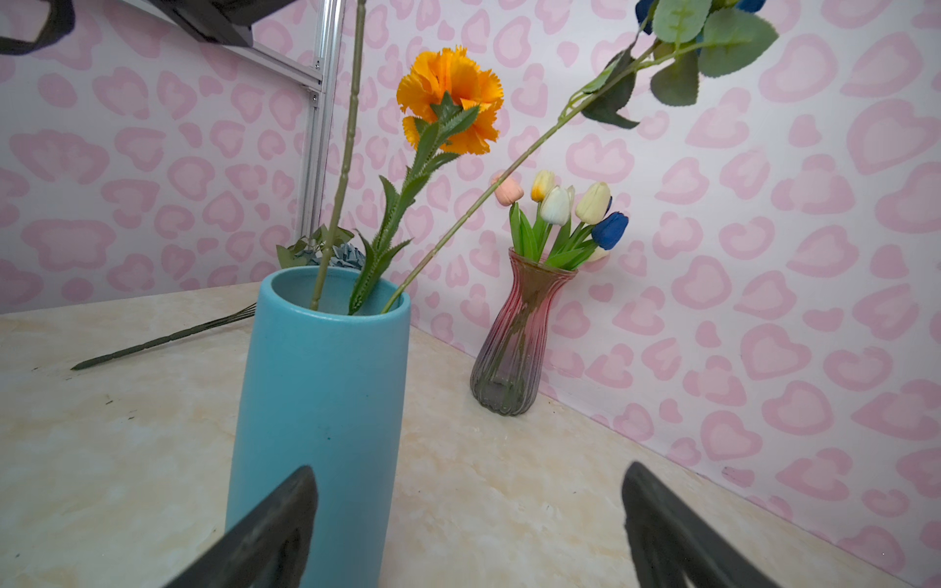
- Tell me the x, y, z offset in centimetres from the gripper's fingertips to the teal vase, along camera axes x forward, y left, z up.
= (5.2, 6.4, 0.3)
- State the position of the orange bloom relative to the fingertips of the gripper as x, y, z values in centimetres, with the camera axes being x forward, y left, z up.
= (13.8, 1.1, 18.3)
